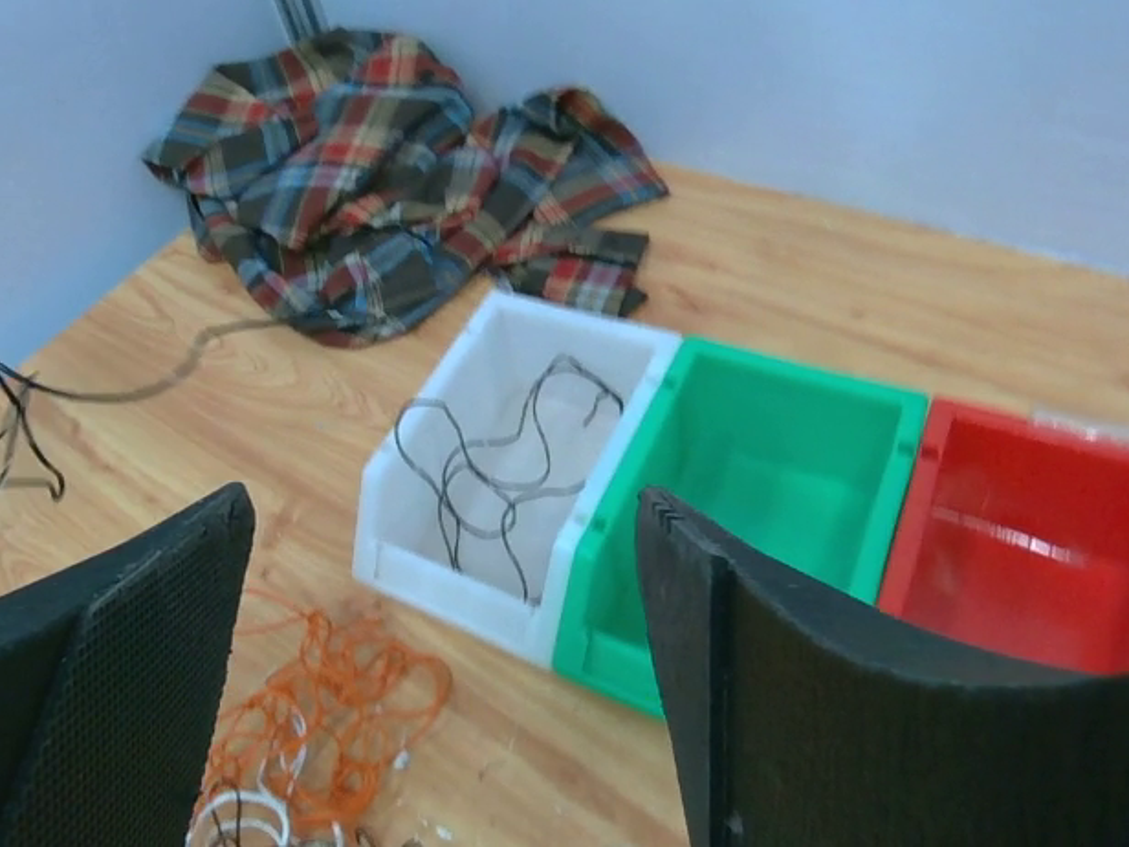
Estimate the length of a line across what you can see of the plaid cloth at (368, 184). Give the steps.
Physical size ≈ 39.6 cm
Opposite edges: (189, 205), (643, 153)
Size in the image = √((643 - 189)² + (205 - 153)²) = 457 px
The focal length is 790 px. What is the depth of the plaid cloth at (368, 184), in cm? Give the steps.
Distance = focal length × physical size / size in the image = 790 × 39.6 / 457 = 68.5 cm
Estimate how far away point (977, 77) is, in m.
0.458
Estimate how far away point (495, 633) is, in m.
0.388
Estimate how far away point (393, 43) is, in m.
0.715
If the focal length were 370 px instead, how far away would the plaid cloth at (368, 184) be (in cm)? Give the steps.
Distance = focal length × physical size / size in the image = 370 × 39.6 / 457 = 32.1 cm
